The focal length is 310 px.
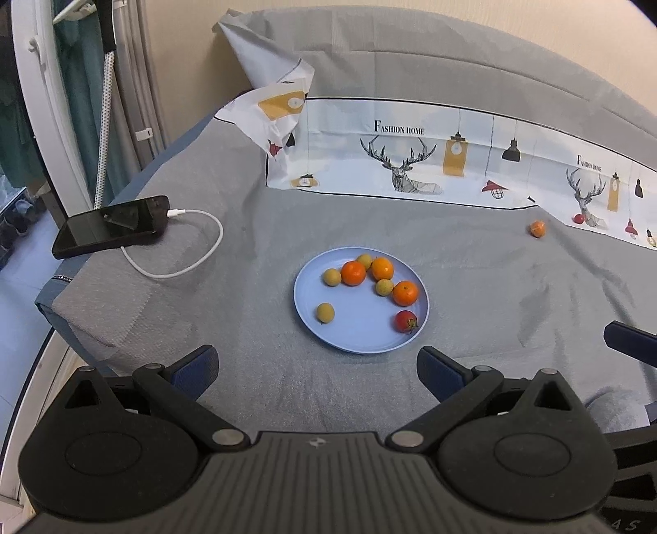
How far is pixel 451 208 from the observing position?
619 mm

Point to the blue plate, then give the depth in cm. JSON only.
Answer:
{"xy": [361, 337], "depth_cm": 40.3}

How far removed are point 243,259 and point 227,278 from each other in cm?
5.7

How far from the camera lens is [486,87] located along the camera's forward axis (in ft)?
1.841

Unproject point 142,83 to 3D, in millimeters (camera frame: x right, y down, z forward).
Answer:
(-562, -605, 700)

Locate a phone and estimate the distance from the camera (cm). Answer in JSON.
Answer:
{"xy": [110, 231], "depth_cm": 28.9}

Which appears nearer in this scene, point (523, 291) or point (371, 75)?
point (523, 291)

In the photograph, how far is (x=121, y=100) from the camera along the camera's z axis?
0.618m

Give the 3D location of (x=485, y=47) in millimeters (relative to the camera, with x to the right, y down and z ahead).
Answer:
(400, -551, 503)

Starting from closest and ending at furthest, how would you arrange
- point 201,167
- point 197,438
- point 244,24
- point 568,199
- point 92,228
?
1. point 197,438
2. point 92,228
3. point 201,167
4. point 244,24
5. point 568,199

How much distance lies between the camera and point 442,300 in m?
0.450

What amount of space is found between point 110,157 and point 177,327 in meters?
0.702

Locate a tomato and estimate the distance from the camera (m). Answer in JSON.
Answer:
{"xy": [405, 321], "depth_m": 0.397}

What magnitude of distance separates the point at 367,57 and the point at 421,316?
584mm

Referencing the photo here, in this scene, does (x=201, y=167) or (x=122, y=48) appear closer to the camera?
(x=201, y=167)

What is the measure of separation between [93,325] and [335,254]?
0.361 meters

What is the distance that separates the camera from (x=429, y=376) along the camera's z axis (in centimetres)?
12.2

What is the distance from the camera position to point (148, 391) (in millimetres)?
74

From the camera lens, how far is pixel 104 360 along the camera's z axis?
0.231 m

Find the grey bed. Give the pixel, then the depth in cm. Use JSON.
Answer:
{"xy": [255, 370], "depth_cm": 36.6}

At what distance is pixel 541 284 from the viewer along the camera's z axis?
0.468 m

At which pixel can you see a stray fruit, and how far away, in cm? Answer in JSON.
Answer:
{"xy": [538, 228], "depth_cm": 54.8}
